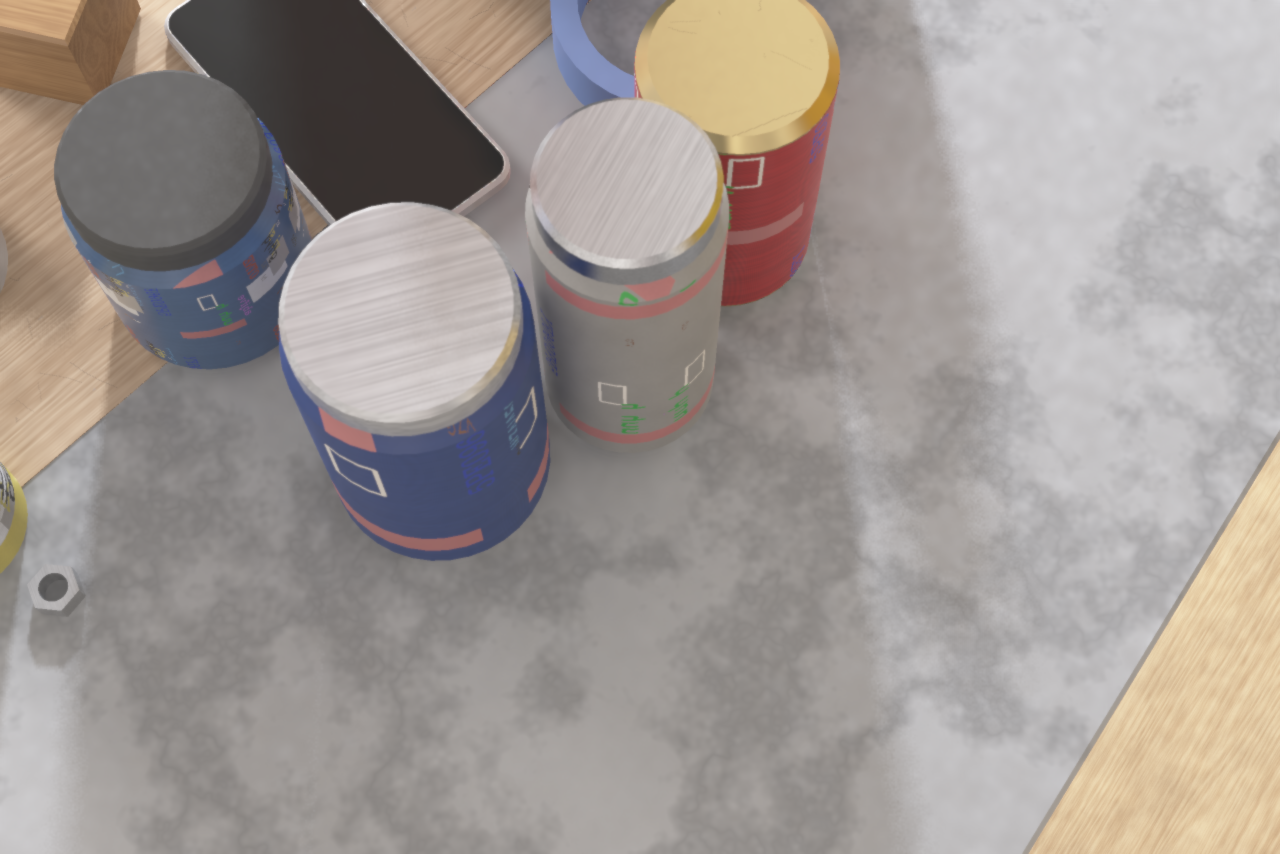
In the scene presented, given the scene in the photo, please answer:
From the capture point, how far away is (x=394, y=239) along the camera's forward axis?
55.8 cm

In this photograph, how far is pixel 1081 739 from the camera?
638 mm

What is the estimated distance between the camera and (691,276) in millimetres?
552

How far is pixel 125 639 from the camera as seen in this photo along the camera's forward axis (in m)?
0.65

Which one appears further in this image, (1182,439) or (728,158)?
(1182,439)

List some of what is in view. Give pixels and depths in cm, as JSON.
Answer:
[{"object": "phone", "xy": [343, 103], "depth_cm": 71.8}, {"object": "jar", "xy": [182, 215], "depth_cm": 60.4}]

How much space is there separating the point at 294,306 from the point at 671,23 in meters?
0.15

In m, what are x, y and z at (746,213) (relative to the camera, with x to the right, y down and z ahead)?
(0.036, -0.072, 0.624)

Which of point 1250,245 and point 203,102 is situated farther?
point 1250,245

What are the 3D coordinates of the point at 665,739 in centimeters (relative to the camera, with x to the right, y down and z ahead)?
(0.9, 10.7, 63.8)

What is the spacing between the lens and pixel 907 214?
2.332ft

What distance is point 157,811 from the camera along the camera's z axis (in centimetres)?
62.9

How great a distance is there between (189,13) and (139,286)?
0.539 feet

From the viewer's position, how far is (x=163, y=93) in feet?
2.04

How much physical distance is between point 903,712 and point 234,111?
0.30 meters

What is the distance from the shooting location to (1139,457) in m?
0.68

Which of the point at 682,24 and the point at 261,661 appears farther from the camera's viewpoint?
the point at 261,661

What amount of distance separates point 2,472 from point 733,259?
26.5 cm
